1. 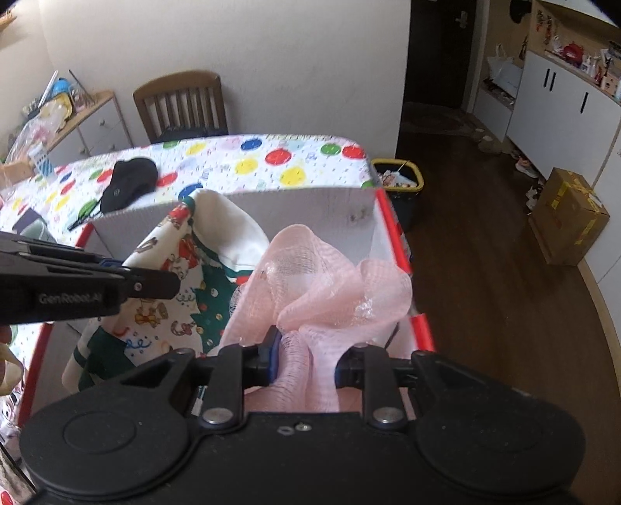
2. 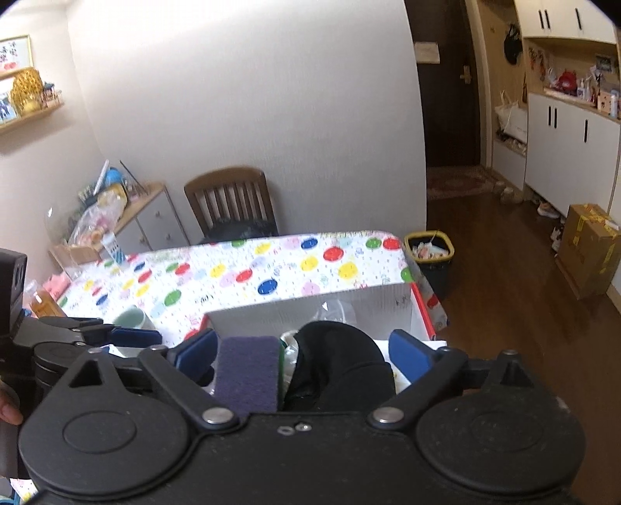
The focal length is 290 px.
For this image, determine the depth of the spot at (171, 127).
1.15 meters
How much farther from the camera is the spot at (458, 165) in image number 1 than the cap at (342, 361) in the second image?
1.47 meters
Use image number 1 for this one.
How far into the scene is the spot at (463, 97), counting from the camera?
2.21 meters
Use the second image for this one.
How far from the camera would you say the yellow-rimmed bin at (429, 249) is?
1.31 meters
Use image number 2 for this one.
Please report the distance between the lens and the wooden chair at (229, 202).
1.36 meters
